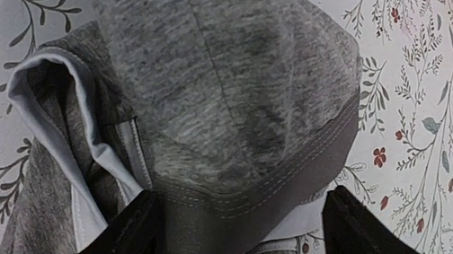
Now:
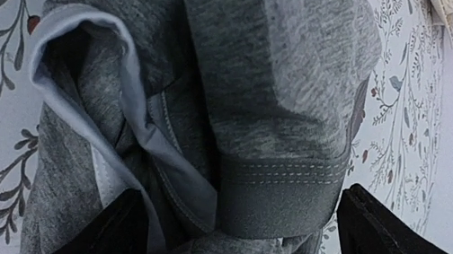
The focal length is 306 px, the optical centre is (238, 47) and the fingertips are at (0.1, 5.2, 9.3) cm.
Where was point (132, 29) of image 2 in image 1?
[105, 67]
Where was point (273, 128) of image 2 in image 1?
[178, 154]
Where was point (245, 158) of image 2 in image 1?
[161, 176]
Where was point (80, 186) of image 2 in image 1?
[56, 190]
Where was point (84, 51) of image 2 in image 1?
[67, 84]
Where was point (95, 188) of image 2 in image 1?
[69, 196]
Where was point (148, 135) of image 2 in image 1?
[97, 151]
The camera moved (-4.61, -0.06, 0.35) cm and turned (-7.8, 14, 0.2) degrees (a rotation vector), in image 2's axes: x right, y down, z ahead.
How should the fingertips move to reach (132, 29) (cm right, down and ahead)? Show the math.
In image 1: (105, 67)
Lens distortion: noticeable, but triangulation still works here
Corrected for the turn = (105, 67) rotated by (7.8, -14, -0.2) degrees = (3, 26)
Shift in x = 3 − 132 = -129 px
Pixels from centre = 3 − 238 = -235 px
Depth = (focal length × move right − pixels from centre × move ahead) / shift = (306 × (-4.61) − (-235) × 0.35) / (-129) = (-1410.66 − (-82.25)) / (-129) = -1328.41 / (-129) = 10.3 cm
Right of the camera = (x − centre x) × depth / focal length = (132 − 238) × 10.3 / 306 = -3.6 cm
Down from the camera = (y − centre y) × depth / focal length = (29 − 47) × 10.3 / 306 = -0.6 cm
Offset = (right, down, depth) − fingertips = (-3.6, -0.6, 10.3) − (0.1, 5.2, 9.3) = (-3.7, -5.8, 1.0) cm
Would closing now pinch that exact spot? no
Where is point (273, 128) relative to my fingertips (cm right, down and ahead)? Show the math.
In image 1: (178, 154)
Lens distortion: small
Corrected for the turn = (178, 154) rotated by (7.8, -14, -0.2) degrees = (99, 116)
Shift in x = 99 − 273 = -174 px
Pixels from centre = 99 − 238 = -139 px
Depth = (focal length × move right − pixels from centre × move ahead) / shift = (306 × (-4.61) − (-139) × 0.35) / (-174) = (-1410.66 − (-48.65)) / (-174) = -1362.01 / (-174) = 7.8 cm
Right of the camera = (x − centre x) × depth / focal length = (273 − 238) × 7.8 / 306 = 0.9 cm
Down from the camera = (y − centre y) × depth / focal length = (128 − 47) × 7.8 / 306 = 2.1 cm
Offset = (right, down, depth) − fingertips = (0.9, 2.1, 7.8) − (0.1, 5.2, 9.3) = (0.8, -3.1, -1.5) cm
Would closing now pinch that exact spot? no
